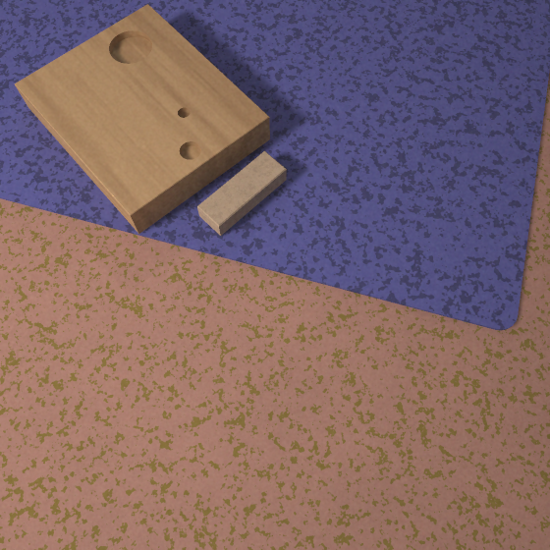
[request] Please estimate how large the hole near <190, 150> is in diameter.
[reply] 1.6cm
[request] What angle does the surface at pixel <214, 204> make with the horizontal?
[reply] 0°
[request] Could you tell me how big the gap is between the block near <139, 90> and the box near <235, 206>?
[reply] 1.4cm
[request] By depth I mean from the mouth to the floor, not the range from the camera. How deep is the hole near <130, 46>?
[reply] 0.7cm
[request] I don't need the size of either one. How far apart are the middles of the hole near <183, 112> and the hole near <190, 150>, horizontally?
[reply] 3.5cm
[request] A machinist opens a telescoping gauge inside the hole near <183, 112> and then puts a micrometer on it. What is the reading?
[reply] 0.9cm
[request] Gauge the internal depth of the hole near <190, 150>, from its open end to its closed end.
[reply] 0.5cm
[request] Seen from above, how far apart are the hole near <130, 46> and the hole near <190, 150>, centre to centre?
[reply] 11.3cm
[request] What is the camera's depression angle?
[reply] 67°
